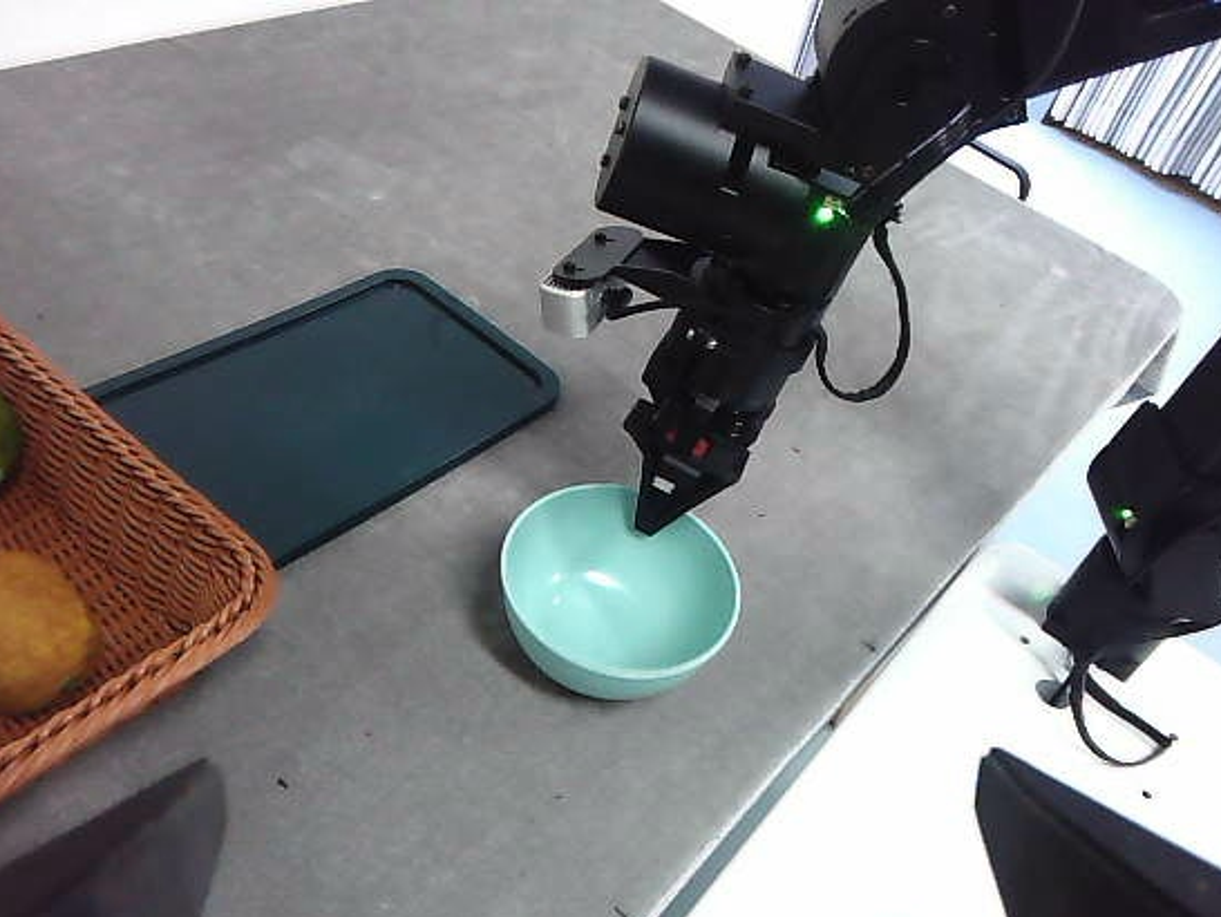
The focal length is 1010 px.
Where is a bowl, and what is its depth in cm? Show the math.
Location: (620, 613)
Edge pixels: (504, 546), (722, 643)
Apparent size = sqrt((722 - 504)**2 + (643 - 546)**2) = 239 px
Actual size ~ 12.0 cm
Distance from the camera = focal length * actual size / apparent size = 1010 * 12.0 / 239 = 50.7 cm
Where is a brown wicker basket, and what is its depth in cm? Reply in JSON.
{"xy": [177, 587], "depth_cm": 47.0}
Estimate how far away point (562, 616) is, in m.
0.54
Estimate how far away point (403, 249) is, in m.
0.74
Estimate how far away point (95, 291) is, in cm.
64.2
